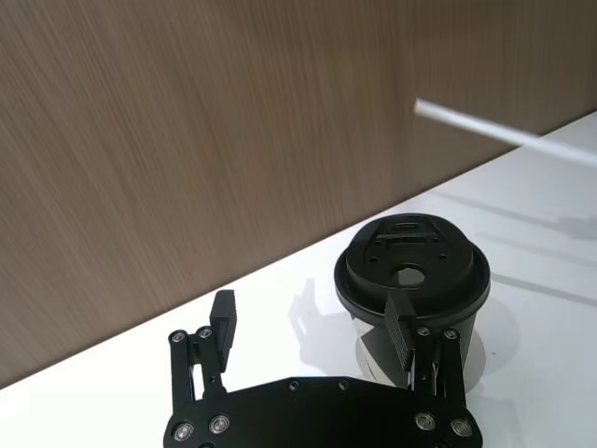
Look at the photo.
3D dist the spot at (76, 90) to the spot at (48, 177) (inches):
3
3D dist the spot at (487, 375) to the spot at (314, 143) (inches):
10
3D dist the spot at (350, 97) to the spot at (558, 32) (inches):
12
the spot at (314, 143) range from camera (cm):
37
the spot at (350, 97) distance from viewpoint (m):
0.36
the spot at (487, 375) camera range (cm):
26
